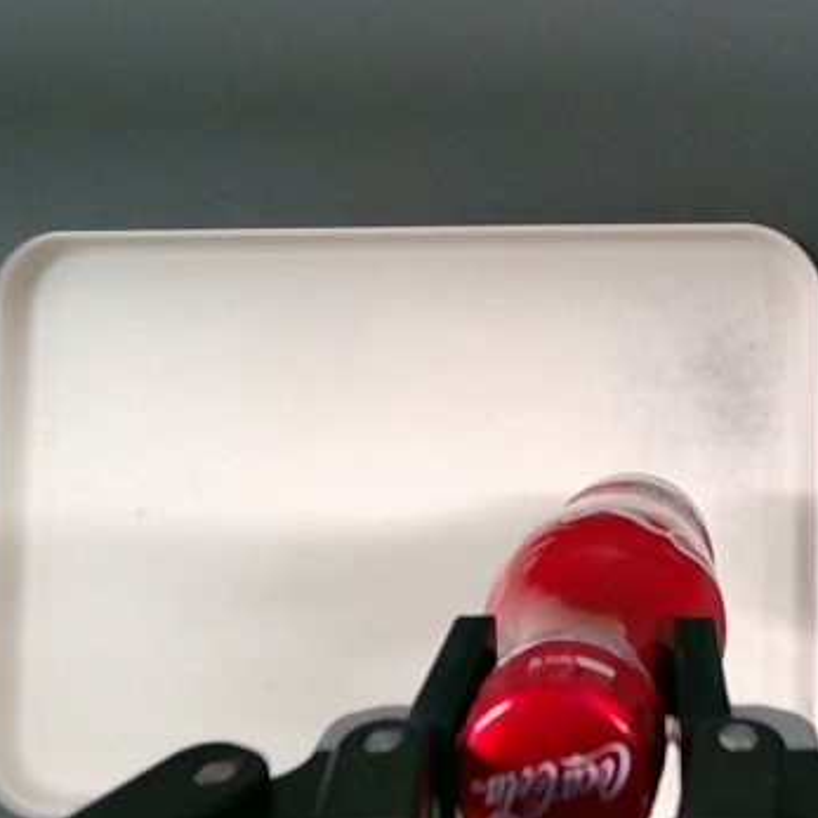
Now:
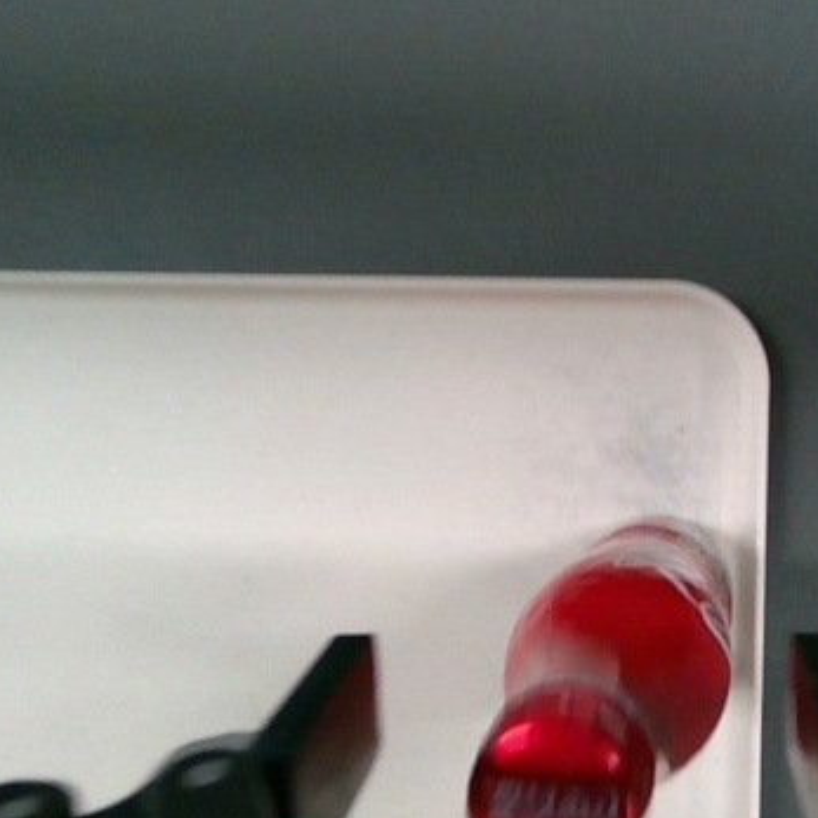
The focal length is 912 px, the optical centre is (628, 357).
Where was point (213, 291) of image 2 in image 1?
[353, 241]
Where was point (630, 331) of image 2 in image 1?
[706, 266]
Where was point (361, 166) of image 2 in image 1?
[474, 132]
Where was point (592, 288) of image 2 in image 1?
[674, 231]
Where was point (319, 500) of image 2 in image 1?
[450, 414]
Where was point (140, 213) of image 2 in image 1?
[287, 177]
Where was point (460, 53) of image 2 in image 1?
[554, 32]
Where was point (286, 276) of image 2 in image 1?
[414, 228]
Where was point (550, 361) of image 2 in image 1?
[640, 293]
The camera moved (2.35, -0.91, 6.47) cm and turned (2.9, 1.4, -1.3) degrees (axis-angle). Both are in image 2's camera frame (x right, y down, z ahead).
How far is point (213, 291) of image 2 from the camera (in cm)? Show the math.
Match in image 1: (353, 241)
Lens distortion: small
With the camera's turn undone = (353, 241) rotated by (-2.9, -1.4, 1.3) degrees = (332, 280)
Disparity in x = 332 - 213 = 119 px
Pixels from centre = 332 - 628 = -296 px
Depth = (focal length * move right - pixels from centre * move ahead) / disparity = (912 * 2.35 - (-296) * 6.47) / 119 = (2143.2 - (-1915.12)) / 119 = 4058.32 / 119 = 34.1 cm
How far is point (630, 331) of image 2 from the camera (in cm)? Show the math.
Match in image 1: (706, 266)
Lens distortion: small
With the camera's turn undone = (706, 266) rotated by (-2.9, -1.4, 1.3) degrees = (685, 314)
Disparity in x = 685 - 630 = 55 px
Pixels from centre = 685 - 628 = 57 px
Depth = (focal length * move right - pixels from centre * move ahead) / disparity = (912 * 2.35 - 57 * 6.47) / 55 = (2143.2 - 368.79) / 55 = 1774.41 / 55 = 32.3 cm
